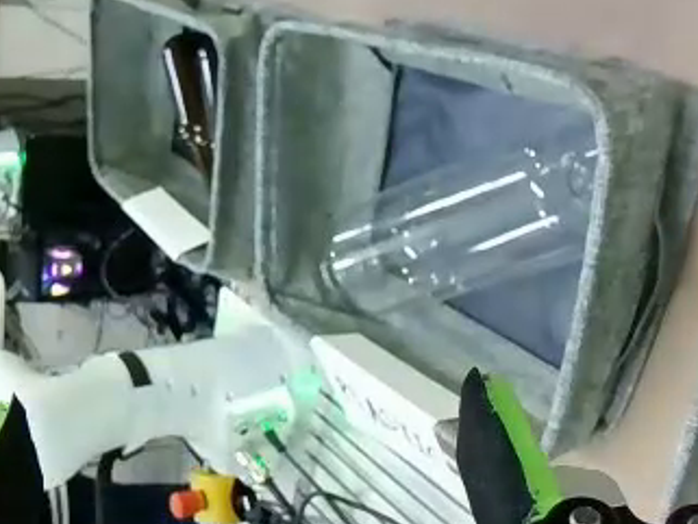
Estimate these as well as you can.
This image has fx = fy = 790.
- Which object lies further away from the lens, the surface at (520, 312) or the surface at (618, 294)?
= surface at (520, 312)
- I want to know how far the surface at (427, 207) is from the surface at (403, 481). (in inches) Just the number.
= 14.2
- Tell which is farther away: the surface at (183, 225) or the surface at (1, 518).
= surface at (183, 225)
